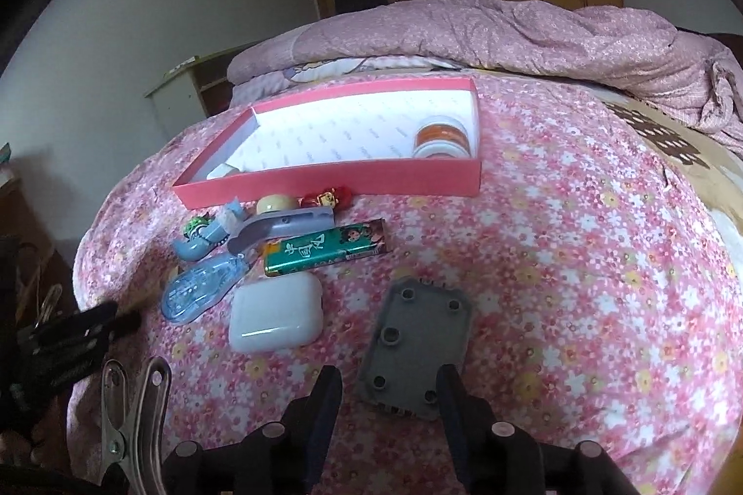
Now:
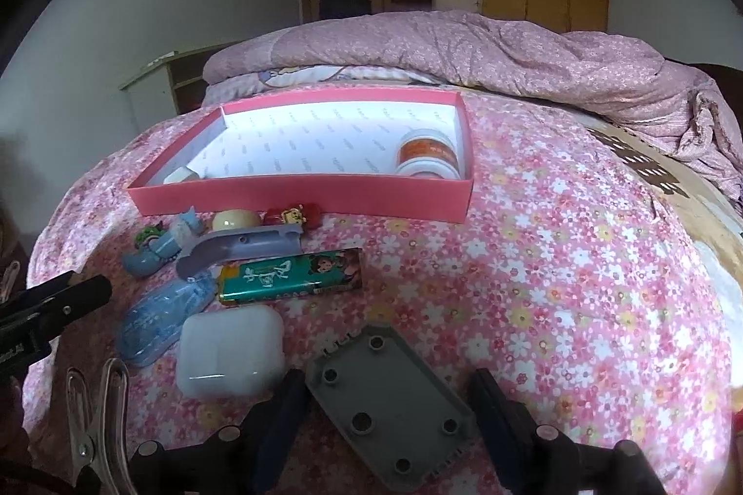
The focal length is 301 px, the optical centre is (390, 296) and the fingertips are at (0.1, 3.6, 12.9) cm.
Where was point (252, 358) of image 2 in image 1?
[296, 317]
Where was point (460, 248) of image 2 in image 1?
[474, 218]
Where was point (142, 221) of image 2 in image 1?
[188, 214]
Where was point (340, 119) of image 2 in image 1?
[365, 111]
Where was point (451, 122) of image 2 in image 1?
[467, 106]
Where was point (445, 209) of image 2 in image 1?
[459, 185]
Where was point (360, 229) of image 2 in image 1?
[386, 207]
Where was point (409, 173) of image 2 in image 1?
[425, 155]
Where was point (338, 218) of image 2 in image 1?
[366, 199]
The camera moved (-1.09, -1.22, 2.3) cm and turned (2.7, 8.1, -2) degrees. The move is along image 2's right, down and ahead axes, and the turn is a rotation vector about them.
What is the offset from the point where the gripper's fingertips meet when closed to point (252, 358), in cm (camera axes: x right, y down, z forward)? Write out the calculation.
Match in image 1: (296, 317)
Lens distortion: too large to triangulate
Depth by eye ≈ 11.3 cm
Right of the camera ≈ -5.7 cm
Down from the camera ≈ 2.6 cm
From the fingertips = (right, down, depth) − fingertips = (-5.7, 2.6, 11.3) − (0.1, 3.6, 12.9) = (-5.8, -1.0, -1.6) cm
Would closing now pinch that exact spot? no
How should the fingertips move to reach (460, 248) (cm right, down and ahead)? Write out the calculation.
Match in image 1: (474, 218)
Lens distortion: too large to triangulate
Depth by eye ≈ 16.5 cm
Right of the camera ≈ 4.0 cm
Down from the camera ≈ -2.7 cm
From the fingertips = (right, down, depth) − fingertips = (4.0, -2.7, 16.5) − (0.1, 3.6, 12.9) = (3.9, -6.3, 3.6) cm
Would closing now pinch that exact spot? no
